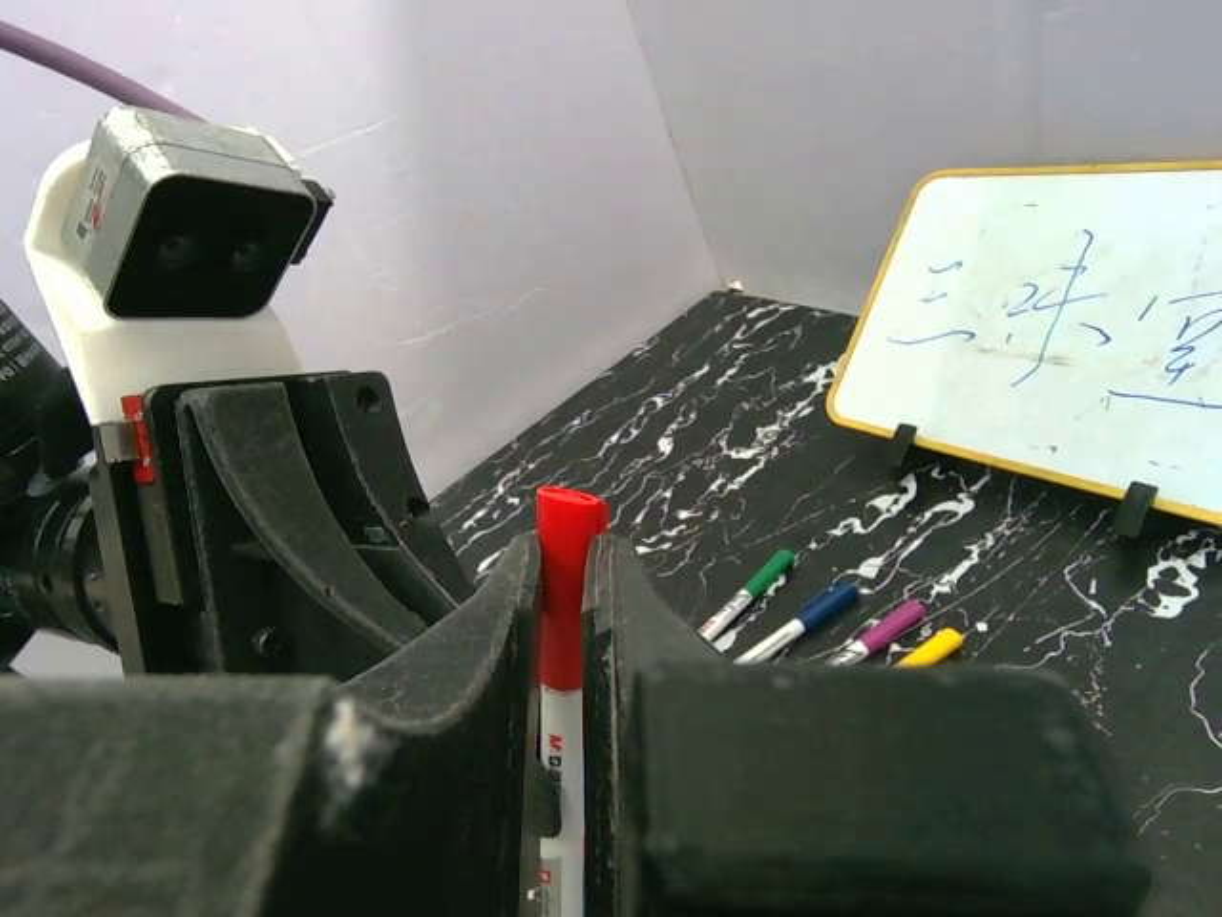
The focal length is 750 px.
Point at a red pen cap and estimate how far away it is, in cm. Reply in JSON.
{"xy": [569, 516], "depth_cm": 14.4}
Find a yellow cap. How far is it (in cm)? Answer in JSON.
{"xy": [948, 639], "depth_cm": 41.6}
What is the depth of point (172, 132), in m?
0.16
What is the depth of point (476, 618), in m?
0.10
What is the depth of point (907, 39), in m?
0.56
